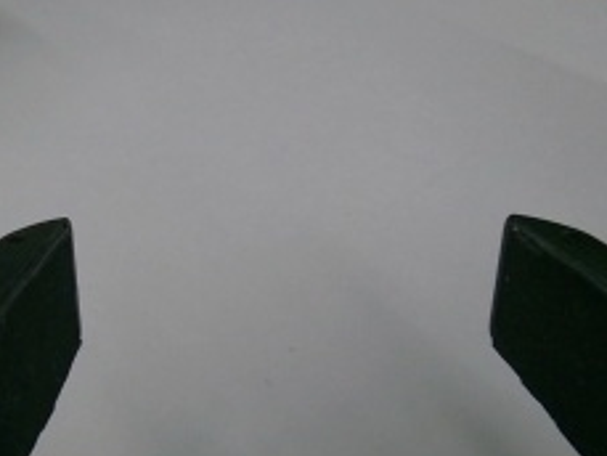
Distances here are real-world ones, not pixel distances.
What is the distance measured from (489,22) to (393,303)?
22.6cm

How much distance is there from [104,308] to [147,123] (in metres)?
0.105

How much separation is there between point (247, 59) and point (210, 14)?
0.058 m

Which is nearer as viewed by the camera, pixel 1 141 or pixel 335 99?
pixel 1 141

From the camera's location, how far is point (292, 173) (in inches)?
9.41

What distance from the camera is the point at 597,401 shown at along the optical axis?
0.081 meters

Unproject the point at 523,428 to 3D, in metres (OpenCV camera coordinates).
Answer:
(0.060, 0.055, 0.169)

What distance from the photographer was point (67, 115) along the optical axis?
0.257 m

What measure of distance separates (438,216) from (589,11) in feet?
0.739

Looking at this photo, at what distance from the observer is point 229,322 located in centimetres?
18.5

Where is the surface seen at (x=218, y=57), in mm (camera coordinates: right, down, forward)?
(-46, -92, 304)

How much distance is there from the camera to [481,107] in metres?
0.284

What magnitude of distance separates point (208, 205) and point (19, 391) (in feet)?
0.505

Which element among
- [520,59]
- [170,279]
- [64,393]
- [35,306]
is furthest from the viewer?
[520,59]

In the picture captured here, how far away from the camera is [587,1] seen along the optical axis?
378 millimetres

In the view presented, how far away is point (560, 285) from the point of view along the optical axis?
87 millimetres

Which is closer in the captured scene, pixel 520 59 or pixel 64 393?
pixel 64 393

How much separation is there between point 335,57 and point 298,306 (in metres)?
0.168

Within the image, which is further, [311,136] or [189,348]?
[311,136]

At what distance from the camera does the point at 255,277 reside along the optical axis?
199 mm

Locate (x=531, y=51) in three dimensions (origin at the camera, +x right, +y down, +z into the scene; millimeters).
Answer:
(123, -97, 327)

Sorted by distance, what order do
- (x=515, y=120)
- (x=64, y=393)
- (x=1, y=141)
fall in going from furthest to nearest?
(x=515, y=120) → (x=1, y=141) → (x=64, y=393)

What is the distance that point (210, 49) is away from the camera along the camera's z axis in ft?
1.014
